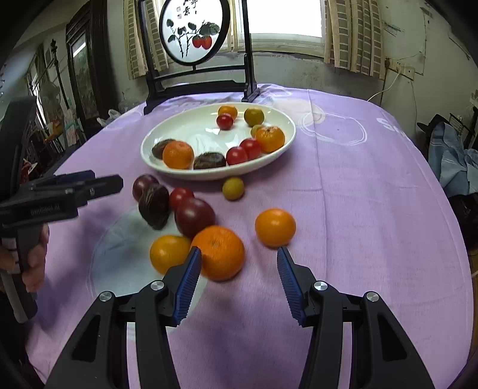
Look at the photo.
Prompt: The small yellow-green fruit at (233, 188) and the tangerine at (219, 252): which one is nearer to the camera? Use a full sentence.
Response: From the camera's viewpoint, the closer of the small yellow-green fruit at (233, 188) and the tangerine at (219, 252) is the tangerine.

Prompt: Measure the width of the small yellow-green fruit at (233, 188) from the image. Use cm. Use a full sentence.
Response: A gripper closing on the small yellow-green fruit at (233, 188) needs an opening of about 2.6 cm.

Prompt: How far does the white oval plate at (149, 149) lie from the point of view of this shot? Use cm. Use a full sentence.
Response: In this image, the depth of the white oval plate at (149, 149) is roughly 26.7 cm.

